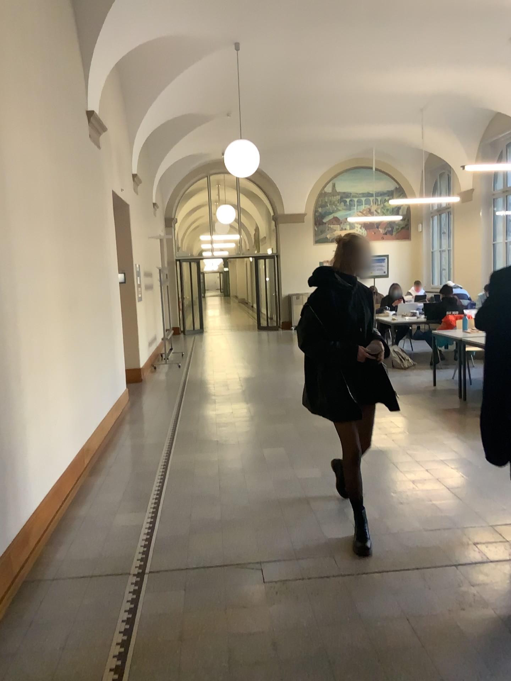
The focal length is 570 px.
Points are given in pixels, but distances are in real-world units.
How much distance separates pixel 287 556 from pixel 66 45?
13.8 feet

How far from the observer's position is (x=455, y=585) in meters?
2.75

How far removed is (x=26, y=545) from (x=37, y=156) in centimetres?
240

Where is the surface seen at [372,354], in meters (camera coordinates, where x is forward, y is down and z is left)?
(3.35, 0.12, -0.70)

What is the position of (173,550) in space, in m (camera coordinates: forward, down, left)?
(3.20, 1.23, 0.46)

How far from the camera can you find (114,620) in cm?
258

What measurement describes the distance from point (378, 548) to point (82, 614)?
1.57 metres

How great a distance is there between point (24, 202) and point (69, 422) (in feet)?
5.53

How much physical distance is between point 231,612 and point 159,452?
2465mm

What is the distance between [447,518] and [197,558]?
1.54 metres

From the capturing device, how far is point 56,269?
405 centimetres

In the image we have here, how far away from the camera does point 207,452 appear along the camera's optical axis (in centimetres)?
489

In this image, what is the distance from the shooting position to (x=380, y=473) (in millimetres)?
4242

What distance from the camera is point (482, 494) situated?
3.80 metres

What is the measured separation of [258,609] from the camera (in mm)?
2617

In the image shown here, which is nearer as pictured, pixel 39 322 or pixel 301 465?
pixel 39 322

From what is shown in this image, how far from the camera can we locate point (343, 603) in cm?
264

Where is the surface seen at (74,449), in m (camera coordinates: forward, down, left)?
(4.38, 0.90, 1.39)

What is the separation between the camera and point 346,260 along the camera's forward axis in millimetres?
3324
